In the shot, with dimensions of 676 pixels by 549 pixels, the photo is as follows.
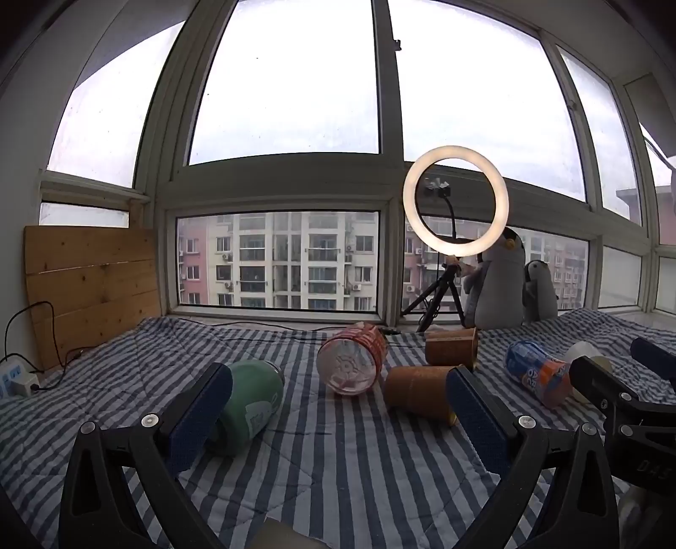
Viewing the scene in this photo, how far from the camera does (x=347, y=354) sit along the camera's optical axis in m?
0.310

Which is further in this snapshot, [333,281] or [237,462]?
[333,281]

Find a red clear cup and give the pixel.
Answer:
(351, 363)

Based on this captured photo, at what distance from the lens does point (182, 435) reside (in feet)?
0.204

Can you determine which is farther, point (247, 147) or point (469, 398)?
point (247, 147)

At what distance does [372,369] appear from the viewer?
0.986ft

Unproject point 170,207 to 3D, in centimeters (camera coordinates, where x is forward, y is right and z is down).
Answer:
(62.7, -50.0, -23.6)

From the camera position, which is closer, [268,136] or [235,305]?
[268,136]

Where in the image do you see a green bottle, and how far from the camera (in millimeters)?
(254, 397), 215 millimeters

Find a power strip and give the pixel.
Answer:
(17, 380)

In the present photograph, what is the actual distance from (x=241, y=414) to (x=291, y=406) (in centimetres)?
10.6

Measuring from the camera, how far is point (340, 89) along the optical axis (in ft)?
1.962

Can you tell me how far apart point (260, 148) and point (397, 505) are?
0.785 m

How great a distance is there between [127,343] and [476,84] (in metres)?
1.249

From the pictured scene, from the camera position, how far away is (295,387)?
33.1cm

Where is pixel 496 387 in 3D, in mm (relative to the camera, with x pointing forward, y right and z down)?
(309, 230, 147)

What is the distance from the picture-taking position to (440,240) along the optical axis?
1.848 ft

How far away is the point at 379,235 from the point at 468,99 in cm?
58.7

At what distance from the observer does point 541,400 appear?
23.2 centimetres

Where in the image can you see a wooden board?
(93, 287)

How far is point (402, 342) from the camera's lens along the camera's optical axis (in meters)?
0.513
